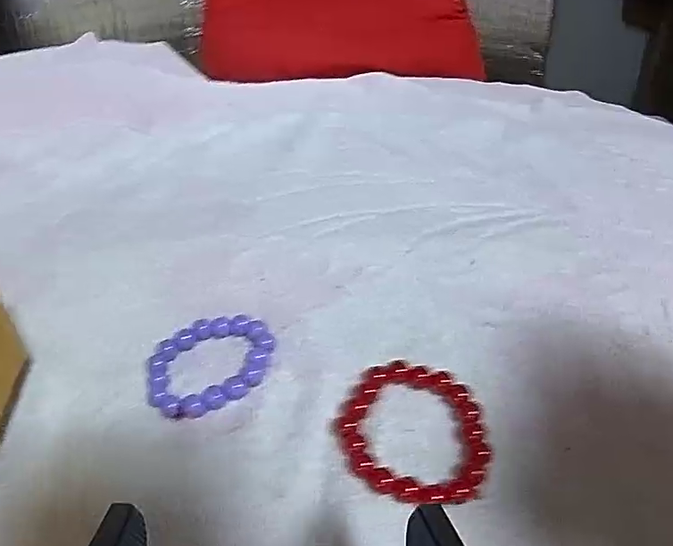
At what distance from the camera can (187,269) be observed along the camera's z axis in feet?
0.94

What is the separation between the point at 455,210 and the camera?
33.9 centimetres

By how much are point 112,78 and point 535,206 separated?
43.5 cm

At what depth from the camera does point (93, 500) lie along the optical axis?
0.17 m

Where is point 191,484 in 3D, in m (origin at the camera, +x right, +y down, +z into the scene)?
(-0.051, 0.075, 0.180)

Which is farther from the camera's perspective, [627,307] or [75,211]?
[75,211]

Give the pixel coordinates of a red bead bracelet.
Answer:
[413,432]

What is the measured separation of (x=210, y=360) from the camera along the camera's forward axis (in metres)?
0.23

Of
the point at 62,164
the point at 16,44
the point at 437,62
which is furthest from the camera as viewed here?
the point at 16,44

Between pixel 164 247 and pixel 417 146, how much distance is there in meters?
0.22

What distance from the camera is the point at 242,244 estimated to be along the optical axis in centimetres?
30.3

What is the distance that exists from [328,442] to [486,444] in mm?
59

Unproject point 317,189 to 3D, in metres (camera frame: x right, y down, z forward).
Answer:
(-0.012, -0.055, 0.359)

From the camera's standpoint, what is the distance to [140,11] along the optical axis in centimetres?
86.5

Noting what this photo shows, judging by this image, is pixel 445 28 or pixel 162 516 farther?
pixel 445 28

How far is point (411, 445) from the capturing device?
195mm

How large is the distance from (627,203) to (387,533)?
12.81 inches

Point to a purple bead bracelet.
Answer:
(211, 367)

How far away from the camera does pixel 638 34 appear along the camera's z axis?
2.994 feet
